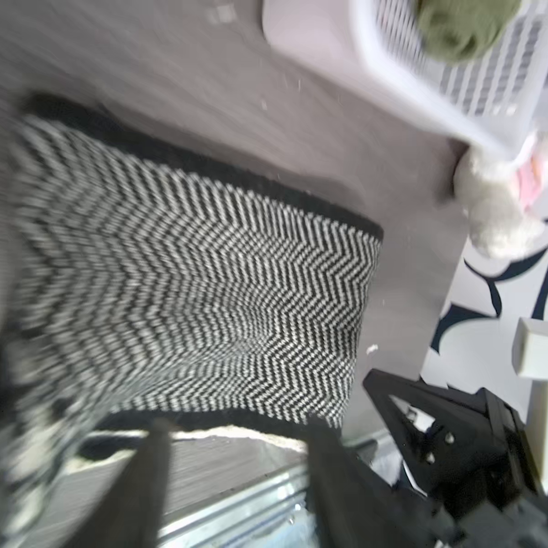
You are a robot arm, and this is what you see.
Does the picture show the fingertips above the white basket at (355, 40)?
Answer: No.
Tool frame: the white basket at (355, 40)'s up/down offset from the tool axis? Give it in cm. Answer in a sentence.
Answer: In end-effector coordinates, the vertical delta from the gripper's pointing axis to the white basket at (355, 40) is 11 centimeters up.
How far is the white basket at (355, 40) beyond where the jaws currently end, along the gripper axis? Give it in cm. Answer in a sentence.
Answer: The approach depth from the fingertips to the white basket at (355, 40) is about 10 centimeters.
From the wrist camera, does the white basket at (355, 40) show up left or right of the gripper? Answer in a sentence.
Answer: Horizontally, the white basket at (355, 40) is offset from the gripper to the right.
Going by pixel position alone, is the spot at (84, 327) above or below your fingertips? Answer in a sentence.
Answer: In the image, the spot at (84, 327) is above the fingertips.
